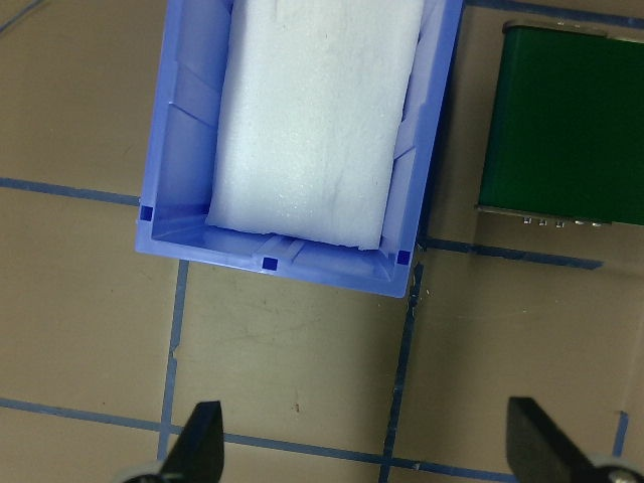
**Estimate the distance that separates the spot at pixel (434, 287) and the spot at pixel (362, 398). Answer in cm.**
14.0 centimetres

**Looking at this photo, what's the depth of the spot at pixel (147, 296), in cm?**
48.6 centimetres

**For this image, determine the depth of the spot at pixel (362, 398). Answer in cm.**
49.2 centimetres

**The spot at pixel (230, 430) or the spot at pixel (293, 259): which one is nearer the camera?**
The spot at pixel (293, 259)

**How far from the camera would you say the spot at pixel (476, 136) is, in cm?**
46.3 centimetres

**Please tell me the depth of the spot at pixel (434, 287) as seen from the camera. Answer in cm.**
47.8 centimetres

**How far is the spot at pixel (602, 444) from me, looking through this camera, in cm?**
49.1 centimetres

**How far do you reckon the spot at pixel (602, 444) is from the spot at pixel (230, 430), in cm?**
39.4 centimetres

